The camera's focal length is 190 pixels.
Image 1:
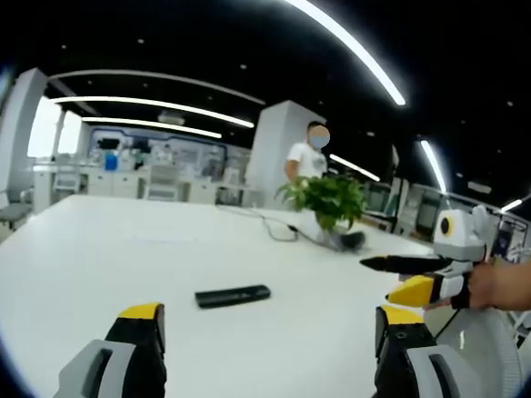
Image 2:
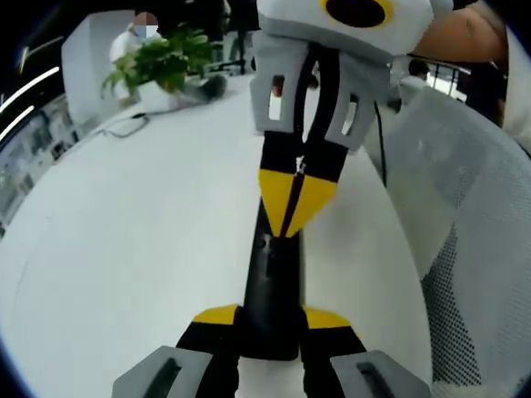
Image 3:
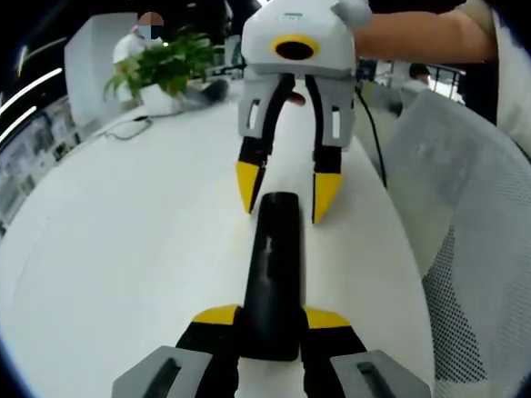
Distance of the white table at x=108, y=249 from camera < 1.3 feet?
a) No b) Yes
b
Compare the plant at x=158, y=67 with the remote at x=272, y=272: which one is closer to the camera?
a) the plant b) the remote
b
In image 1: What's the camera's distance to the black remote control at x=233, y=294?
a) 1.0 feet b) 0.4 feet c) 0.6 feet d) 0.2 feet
a
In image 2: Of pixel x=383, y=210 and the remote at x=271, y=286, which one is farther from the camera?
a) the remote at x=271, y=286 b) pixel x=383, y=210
b
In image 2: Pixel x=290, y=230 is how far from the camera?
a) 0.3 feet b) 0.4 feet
b
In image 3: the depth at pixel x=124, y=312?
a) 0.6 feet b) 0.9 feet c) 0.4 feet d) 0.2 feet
c
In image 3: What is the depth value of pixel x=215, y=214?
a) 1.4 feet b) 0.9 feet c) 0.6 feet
c
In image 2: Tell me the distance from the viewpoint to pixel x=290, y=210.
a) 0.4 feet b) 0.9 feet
a
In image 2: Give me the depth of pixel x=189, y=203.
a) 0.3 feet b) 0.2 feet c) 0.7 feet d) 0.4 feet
c
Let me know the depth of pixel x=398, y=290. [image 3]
0.4 feet.
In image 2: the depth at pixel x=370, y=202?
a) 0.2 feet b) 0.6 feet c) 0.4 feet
b
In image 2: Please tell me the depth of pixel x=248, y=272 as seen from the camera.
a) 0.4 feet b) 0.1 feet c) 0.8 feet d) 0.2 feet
a
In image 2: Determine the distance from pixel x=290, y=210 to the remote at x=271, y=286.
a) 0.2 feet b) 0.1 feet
a
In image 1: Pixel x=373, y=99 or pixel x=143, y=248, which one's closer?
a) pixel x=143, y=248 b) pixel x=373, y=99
a
